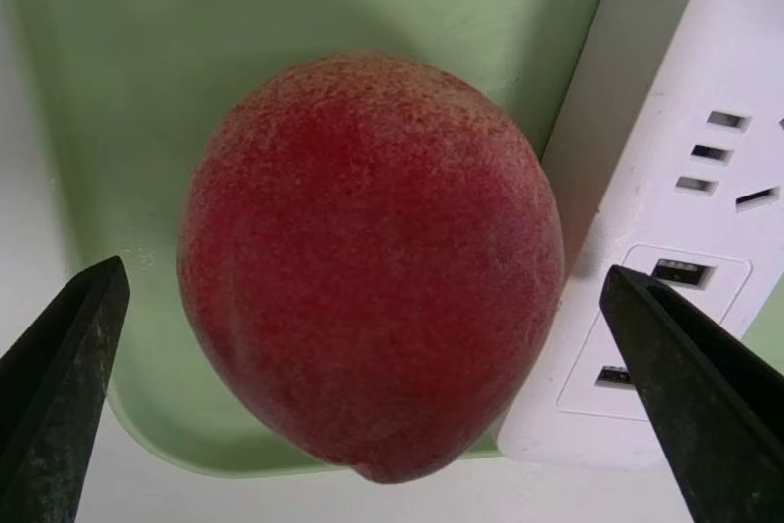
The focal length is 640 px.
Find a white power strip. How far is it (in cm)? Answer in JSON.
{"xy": [735, 83], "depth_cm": 11.5}
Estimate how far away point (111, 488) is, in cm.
20.0
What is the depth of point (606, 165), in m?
0.126
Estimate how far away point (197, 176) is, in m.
0.108
